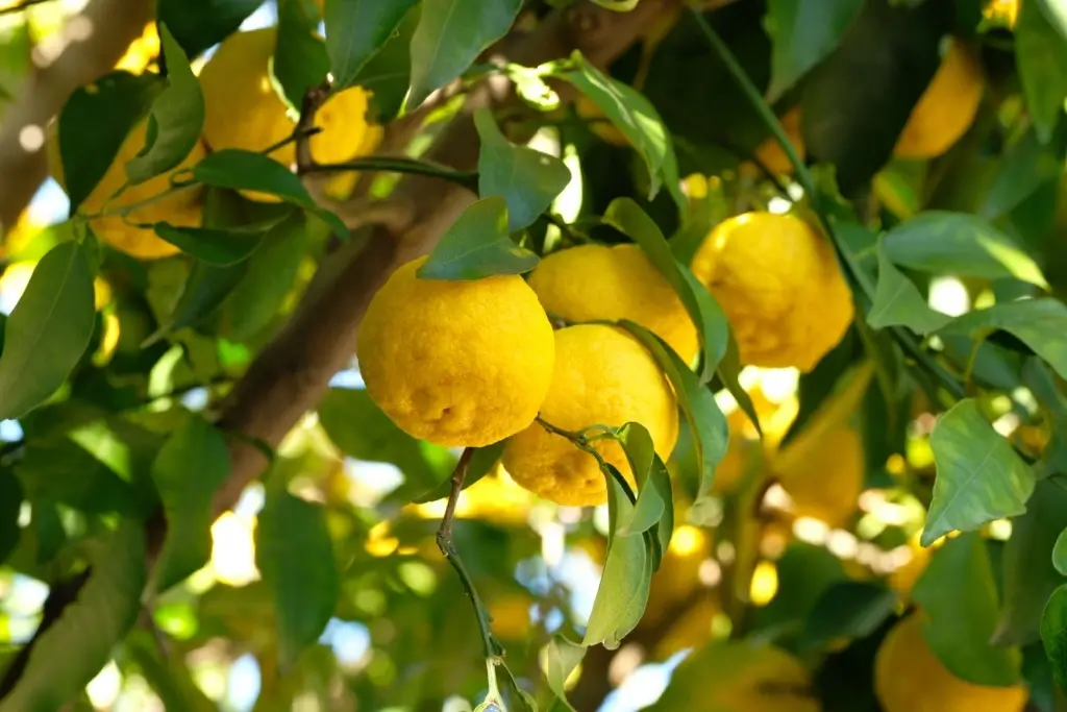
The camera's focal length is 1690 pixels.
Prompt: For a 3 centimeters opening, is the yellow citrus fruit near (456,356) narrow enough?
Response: nope

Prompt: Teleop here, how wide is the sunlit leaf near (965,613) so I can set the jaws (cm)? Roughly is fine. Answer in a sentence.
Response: The estimated width of the sunlit leaf near (965,613) is 4 centimeters.

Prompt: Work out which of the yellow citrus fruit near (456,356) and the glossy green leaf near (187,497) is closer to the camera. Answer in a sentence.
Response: Of the yellow citrus fruit near (456,356) and the glossy green leaf near (187,497), nearest the camera position is the yellow citrus fruit.

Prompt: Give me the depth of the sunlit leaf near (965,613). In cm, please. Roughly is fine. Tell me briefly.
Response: The depth of the sunlit leaf near (965,613) is 81 centimeters.

